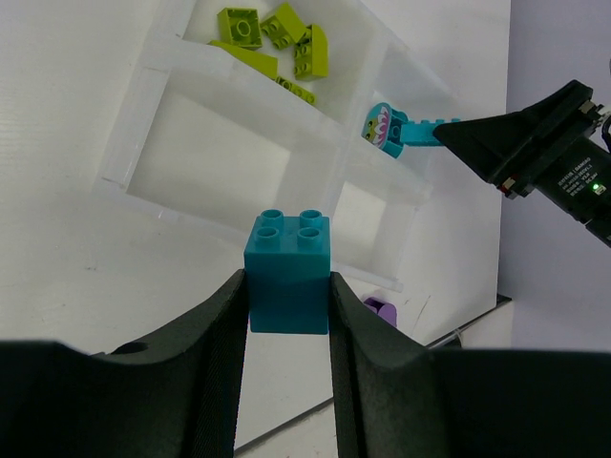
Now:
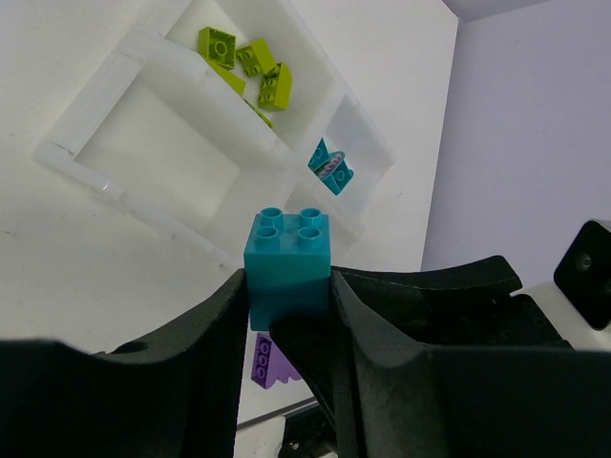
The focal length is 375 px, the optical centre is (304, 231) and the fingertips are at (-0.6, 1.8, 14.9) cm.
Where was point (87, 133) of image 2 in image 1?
[132, 161]
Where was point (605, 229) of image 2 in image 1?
out of view
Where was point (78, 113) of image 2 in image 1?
[119, 142]
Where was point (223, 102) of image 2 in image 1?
[258, 92]
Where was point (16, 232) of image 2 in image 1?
[96, 266]
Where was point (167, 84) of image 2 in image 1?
[197, 87]
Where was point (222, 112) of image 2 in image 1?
[259, 103]
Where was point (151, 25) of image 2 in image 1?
[167, 26]
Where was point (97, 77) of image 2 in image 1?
[128, 99]
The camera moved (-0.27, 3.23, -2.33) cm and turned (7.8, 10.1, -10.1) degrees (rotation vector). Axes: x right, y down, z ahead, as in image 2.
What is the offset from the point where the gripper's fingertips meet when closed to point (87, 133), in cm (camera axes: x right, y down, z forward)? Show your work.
In image 1: (132, 161)
Lens distortion: small
Without the rotation = (132, 161) rotated by (-7.8, -10.1, 10.1) degrees = (62, 171)
Parallax in y = 171 - 133 = 38 px
Pixels from centre = 171 - 231 = -60 px
Depth = (focal length × move down - pixels from centre × move ahead) / parallax = (375 × 3.23 - (-60) × (-2.33)) / 38 = (1211.25 - 139.8) / 38 = 1071.45 / 38 = 28.2 cm
Right of the camera ≈ -16.5 cm
Down from the camera ≈ -7.5 cm
Offset = (right, down, depth) - fingertips = (-16.5, -7.5, 28.2) - (-0.6, 1.8, 14.9) = (-15.9, -9.3, 13.3) cm
Would closing now pinch that exact spot? no
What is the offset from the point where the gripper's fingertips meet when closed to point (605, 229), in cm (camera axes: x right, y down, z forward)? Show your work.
In image 1: out of view, so can't triangulate
Estimated depth ≈ 16.9 cm
Right of the camera ≈ 13.8 cm
Down from the camera ≈ -0.1 cm
Offset = (right, down, depth) - fingertips = (13.8, -0.1, 16.9) - (-0.6, 1.8, 14.9) = (14.4, -1.9, 2.0) cm
Would closing now pinch that exact spot? no
